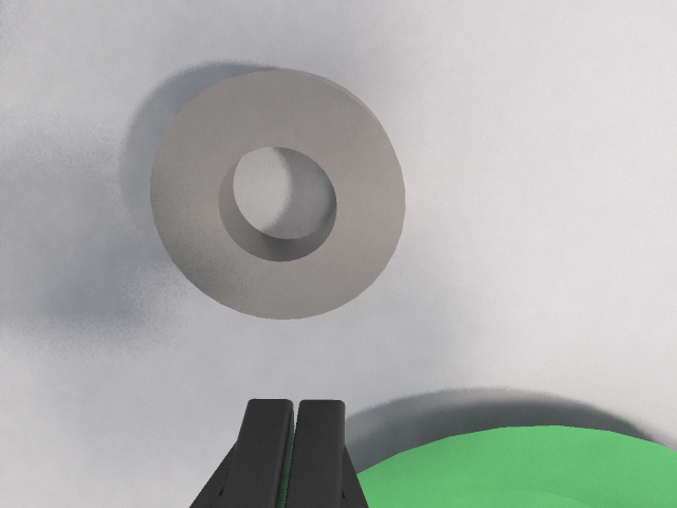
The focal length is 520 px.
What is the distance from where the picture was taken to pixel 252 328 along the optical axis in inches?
6.85

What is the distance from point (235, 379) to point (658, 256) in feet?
0.475

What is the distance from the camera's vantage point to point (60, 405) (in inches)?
7.38

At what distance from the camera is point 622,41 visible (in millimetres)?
139

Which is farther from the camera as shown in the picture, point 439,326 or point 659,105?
point 439,326

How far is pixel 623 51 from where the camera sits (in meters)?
0.140

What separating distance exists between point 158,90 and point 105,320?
0.079 m

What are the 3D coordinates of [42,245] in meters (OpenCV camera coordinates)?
(-0.094, -0.003, 0.165)

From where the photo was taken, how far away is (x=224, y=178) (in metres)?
0.139

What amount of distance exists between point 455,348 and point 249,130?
0.326 ft

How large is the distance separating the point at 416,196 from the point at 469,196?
16mm

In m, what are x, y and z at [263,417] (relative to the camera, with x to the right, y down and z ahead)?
(-0.013, 0.030, 0.093)

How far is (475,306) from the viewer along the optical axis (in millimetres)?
169

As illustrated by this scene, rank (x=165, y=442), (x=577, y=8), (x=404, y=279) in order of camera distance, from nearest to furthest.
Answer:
1. (x=577, y=8)
2. (x=404, y=279)
3. (x=165, y=442)

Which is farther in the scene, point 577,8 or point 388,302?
point 388,302

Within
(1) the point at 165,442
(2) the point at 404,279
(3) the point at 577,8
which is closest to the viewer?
(3) the point at 577,8

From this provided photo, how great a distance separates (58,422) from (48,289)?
55 mm

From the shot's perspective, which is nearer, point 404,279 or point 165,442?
point 404,279

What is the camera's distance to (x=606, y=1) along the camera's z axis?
0.445 ft

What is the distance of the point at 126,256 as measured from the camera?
165 millimetres

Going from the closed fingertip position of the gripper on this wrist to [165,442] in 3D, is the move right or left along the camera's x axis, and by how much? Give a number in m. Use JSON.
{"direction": "left", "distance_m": 0.057}

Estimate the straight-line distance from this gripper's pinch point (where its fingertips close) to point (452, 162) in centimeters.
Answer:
8.9

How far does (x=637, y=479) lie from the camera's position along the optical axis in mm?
177

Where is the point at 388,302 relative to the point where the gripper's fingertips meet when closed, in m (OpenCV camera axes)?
(0.025, -0.016, 0.069)

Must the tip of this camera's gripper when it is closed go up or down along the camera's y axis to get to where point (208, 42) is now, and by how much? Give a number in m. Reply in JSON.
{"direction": "up", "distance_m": 0.090}

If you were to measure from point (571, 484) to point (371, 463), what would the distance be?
0.236 feet

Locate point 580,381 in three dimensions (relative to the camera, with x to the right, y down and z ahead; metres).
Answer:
(0.084, 0.044, 0.178)
